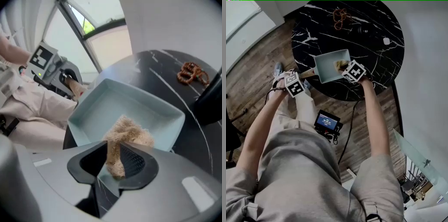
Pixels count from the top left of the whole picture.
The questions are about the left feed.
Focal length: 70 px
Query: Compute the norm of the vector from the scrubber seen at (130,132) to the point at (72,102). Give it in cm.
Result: approx 46.2 cm
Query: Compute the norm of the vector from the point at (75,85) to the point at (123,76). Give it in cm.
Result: approx 16.0 cm
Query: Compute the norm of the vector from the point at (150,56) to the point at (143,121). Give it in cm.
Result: approx 28.6 cm
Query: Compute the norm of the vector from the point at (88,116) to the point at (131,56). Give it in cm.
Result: approx 31.8 cm
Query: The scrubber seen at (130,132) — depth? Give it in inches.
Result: About 4.4 in.
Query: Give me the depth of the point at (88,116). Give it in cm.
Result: About 18.0 cm from the camera.
